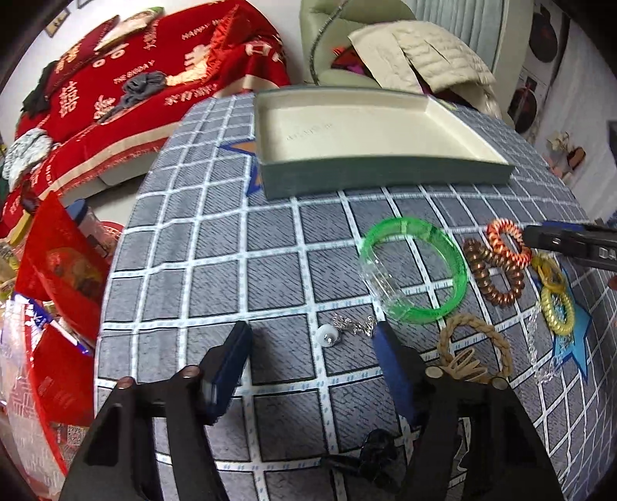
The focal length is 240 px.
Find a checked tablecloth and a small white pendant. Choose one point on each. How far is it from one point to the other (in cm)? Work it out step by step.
Checked tablecloth: at (216, 247), depth ~ 15.8 cm
Small white pendant: at (328, 336), depth ~ 12.5 cm
Gap across the image ~ 9.2 cm
Depth gap = 15.8 - 12.5 = 3.3 cm
Straight-line distance = sqrt(gap across the image**2 + depth gap**2) = sqrt(9.2**2 + 3.3**2) = 9.8 cm
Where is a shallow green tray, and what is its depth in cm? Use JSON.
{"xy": [386, 177], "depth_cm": 18.4}
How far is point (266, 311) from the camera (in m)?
0.134
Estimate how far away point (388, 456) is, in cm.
7.6
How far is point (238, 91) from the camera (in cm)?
66.9
